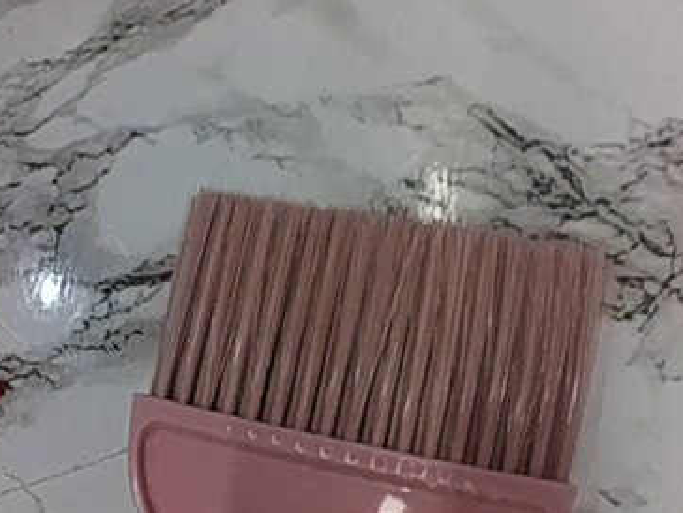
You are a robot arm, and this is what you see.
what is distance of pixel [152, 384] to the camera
0.18 m
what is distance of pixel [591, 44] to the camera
0.18 m
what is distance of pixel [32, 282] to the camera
0.20 m
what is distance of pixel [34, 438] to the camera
0.18 m
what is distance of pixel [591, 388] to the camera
0.16 m
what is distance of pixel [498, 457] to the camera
0.16 m
